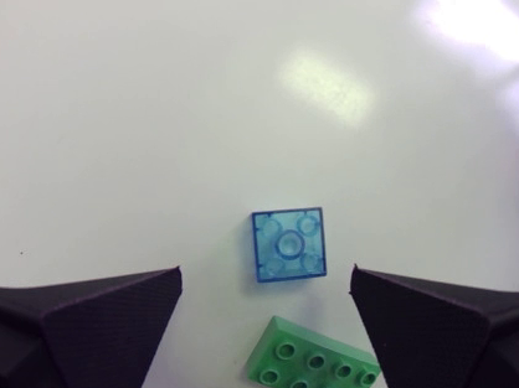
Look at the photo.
**with the green brick near (303, 363) as reference, is the small translucent blue square brick near (286, 229) up or down in the image**
up

**Does the small translucent blue square brick near (286, 229) come in narrower than 0.5 inches? Return a boolean.**
false

